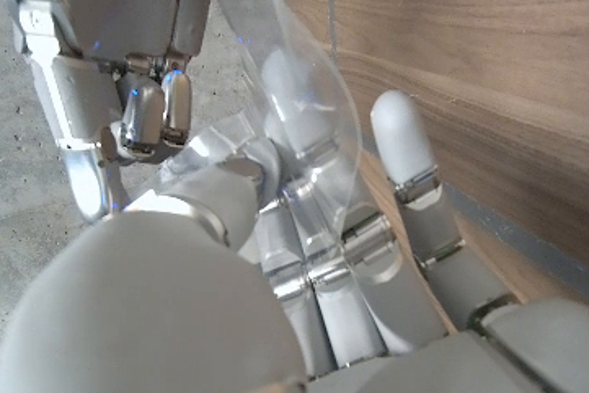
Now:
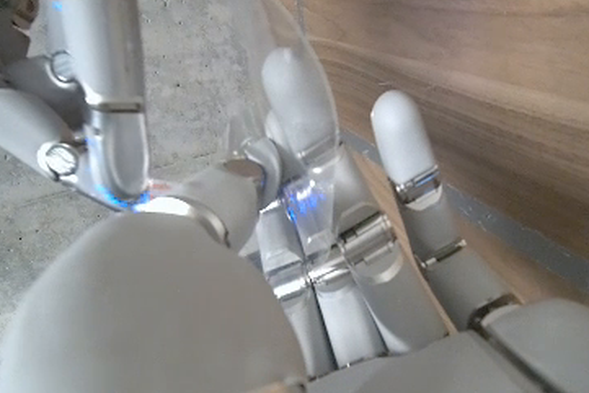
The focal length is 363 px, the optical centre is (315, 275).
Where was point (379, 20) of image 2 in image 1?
[405, 35]
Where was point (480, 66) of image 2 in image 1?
[499, 81]
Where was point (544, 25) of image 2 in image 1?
[560, 44]
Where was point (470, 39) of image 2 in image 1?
[491, 56]
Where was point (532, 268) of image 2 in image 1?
[547, 280]
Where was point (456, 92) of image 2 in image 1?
[476, 105]
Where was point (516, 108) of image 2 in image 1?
[533, 123]
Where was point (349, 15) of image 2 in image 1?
[378, 30]
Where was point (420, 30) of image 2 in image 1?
[443, 45]
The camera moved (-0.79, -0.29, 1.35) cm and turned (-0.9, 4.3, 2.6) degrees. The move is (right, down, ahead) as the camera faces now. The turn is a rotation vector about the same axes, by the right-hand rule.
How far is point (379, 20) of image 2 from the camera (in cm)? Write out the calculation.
Match in image 1: (405, 35)
Lens distortion: small, but non-square pixels can throw off triangulation
Estimated depth ~ 31.9 cm
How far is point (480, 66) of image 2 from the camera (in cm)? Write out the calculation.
Match in image 1: (499, 81)
Lens distortion: small, but non-square pixels can throw off triangulation
Estimated depth ~ 23.8 cm
